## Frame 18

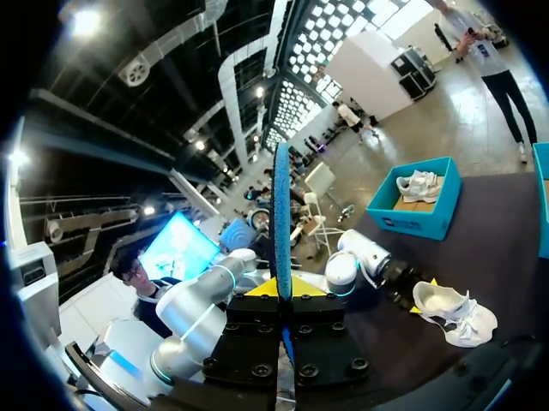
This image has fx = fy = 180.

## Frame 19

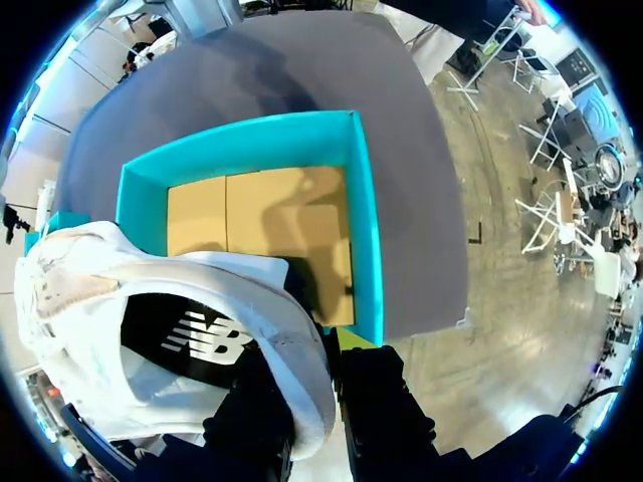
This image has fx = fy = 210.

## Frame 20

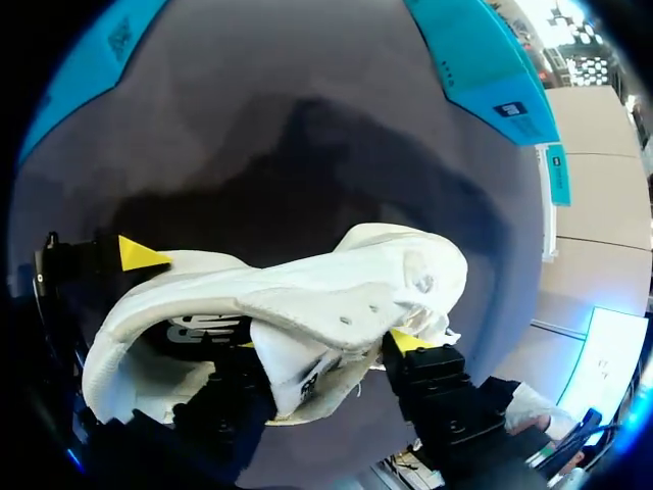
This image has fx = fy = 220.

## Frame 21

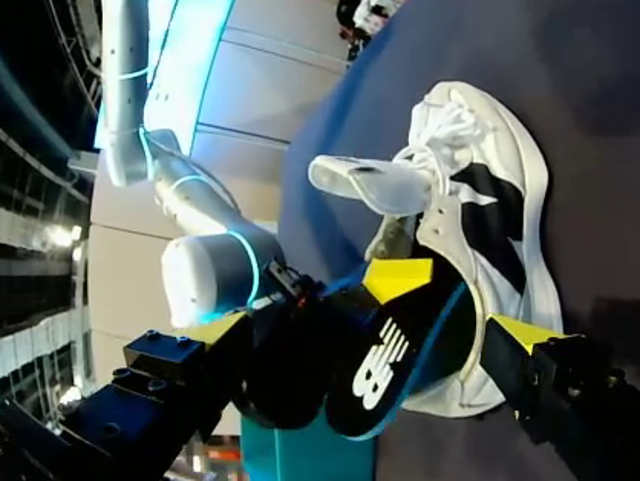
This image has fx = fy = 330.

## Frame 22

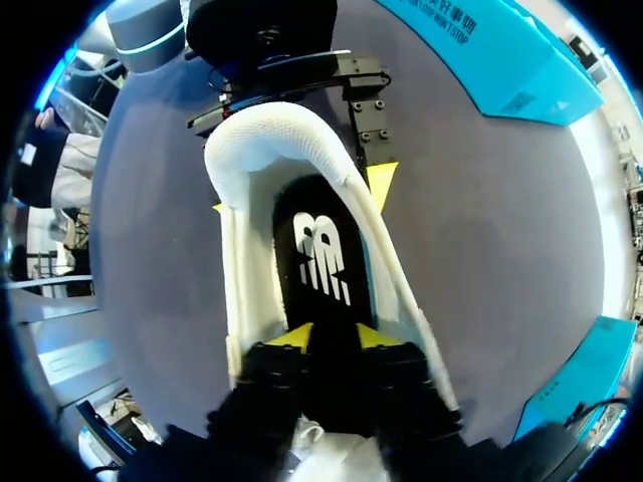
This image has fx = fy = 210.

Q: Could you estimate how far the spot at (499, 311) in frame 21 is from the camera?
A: 0.16 m
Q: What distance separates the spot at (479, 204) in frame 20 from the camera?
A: 0.28 m
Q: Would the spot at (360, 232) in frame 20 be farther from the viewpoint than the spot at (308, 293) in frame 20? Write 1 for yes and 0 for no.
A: 1
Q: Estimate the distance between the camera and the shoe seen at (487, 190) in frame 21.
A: 0.20 m
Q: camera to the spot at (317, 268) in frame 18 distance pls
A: 2.44 m
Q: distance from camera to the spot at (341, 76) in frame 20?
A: 0.16 m
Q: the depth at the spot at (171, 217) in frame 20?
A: 0.12 m
